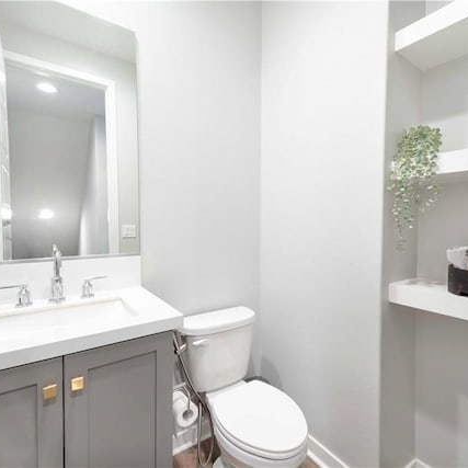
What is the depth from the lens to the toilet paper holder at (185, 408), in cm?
135.8
